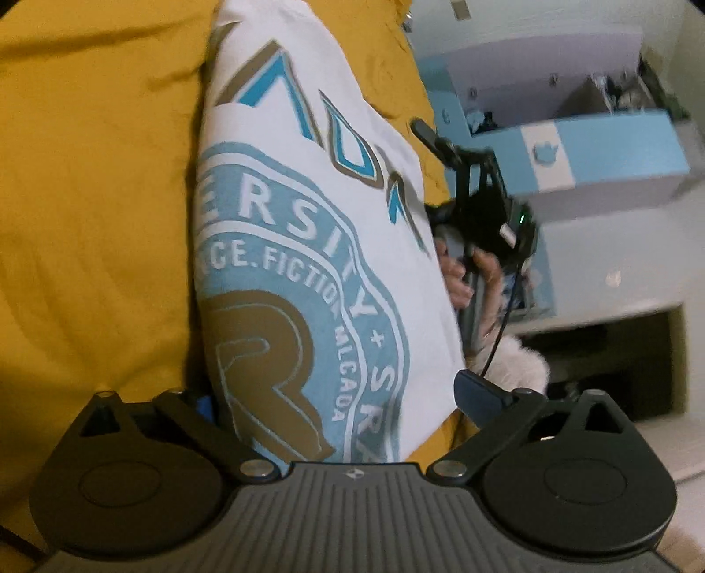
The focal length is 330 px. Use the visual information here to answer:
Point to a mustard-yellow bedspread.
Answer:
[97, 199]

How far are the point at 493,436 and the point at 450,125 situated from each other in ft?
6.67

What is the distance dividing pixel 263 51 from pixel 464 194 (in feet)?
0.85

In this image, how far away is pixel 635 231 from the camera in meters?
1.61

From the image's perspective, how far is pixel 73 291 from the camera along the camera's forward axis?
8.0 cm

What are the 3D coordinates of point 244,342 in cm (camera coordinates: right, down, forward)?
(-4.3, 1.7, 12.0)

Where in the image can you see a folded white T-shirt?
(308, 246)

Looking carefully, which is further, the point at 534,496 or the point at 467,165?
the point at 467,165

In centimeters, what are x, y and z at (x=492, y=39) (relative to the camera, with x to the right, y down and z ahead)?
(75.0, -141.1, 127.1)

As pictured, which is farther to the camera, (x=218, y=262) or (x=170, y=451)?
(x=218, y=262)

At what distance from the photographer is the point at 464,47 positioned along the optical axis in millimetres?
1338

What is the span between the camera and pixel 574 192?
4.887ft

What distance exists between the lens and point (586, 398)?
0.07 meters

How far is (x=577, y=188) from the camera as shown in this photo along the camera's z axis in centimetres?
143.5

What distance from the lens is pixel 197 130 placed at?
142 millimetres

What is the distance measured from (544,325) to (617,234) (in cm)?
84.5

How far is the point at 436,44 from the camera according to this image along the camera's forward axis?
1.65 meters

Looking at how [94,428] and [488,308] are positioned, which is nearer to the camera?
[94,428]

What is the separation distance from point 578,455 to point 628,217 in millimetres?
2491
